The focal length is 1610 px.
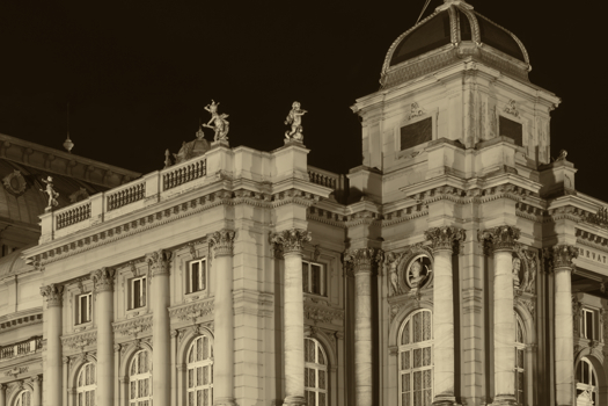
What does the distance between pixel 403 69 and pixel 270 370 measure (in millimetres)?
13221

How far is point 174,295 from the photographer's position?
61865 mm

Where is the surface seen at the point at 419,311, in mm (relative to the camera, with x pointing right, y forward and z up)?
(4346, 60435, -4069)

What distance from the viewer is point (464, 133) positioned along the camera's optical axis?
60.3 metres

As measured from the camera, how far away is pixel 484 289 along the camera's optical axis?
191ft

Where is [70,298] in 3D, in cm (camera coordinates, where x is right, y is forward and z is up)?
(-985, 6735, -402)

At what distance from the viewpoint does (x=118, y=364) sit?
211 ft

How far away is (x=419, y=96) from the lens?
204 feet

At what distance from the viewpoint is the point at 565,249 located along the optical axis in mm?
60687

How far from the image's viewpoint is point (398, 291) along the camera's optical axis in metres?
61.2

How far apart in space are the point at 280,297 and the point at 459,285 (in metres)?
6.53

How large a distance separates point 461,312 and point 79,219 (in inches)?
726

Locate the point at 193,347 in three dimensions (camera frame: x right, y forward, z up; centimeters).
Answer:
(-420, 6109, -550)

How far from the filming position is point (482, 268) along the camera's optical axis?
58482mm

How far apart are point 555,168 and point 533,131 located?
2.38 m

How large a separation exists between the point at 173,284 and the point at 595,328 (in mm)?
17769

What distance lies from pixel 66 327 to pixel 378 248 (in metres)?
14.5

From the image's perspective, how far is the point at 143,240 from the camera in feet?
207
